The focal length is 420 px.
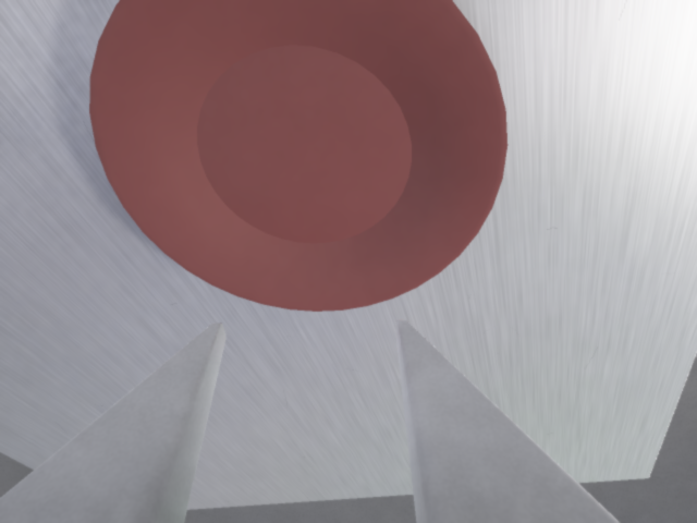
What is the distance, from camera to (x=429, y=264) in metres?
0.231

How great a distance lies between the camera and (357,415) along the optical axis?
0.383 m

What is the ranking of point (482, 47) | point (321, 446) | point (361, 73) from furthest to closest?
point (321, 446) > point (361, 73) > point (482, 47)

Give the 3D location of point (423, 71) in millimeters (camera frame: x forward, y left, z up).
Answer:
(172, -31, 78)

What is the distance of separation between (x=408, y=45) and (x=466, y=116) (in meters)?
0.038

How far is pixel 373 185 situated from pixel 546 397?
253mm

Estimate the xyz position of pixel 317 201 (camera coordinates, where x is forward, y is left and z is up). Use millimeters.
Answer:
(225, 17, 32)

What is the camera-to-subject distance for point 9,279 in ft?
0.925

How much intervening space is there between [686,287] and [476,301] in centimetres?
12.7

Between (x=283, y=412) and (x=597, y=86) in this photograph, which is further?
(x=283, y=412)

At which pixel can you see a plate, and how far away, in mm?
(301, 141), 202 mm

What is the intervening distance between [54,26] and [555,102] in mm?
220

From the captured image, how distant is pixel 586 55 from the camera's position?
0.175 m

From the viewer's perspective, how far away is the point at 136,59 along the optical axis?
0.168m

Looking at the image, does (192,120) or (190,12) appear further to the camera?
(192,120)

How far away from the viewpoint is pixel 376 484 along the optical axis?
0.487 metres

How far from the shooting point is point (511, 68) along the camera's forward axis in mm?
180

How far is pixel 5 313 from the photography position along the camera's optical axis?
1.004 ft
